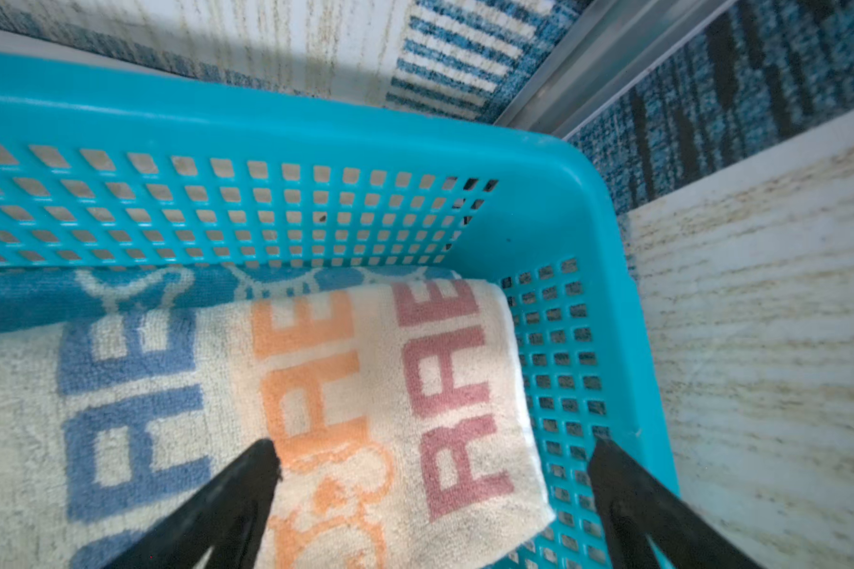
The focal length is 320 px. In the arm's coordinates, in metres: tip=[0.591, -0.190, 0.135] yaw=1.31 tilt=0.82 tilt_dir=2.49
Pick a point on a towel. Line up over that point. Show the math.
Towel: at (373, 375)
Spot straight below the gripper: (383, 433)
Gap right in the image ≈ -0.005 m
Gap up in the image ≈ 0.023 m
Image right, in the arm's axes = (cos(yaw), sin(yaw)) = (cos(1.31), sin(1.31)) = (0.258, 0.966)
Image up, in the arm's axes = (-sin(yaw), cos(yaw)) = (-0.966, 0.258)
Move = gap right · image right + gap up · image up = -0.005 · (0.258, 0.966) + 0.023 · (-0.966, 0.258) = (-0.024, 0.001) m
Target = tip + move = (0.591, -0.190) + (-0.024, 0.001) = (0.567, -0.189) m
Length of the move = √((-0.024)² + 0.001²) = 0.024 m
Lined up to begin with (within 0.02 m)? 0.024 ≥ 0.02, so no
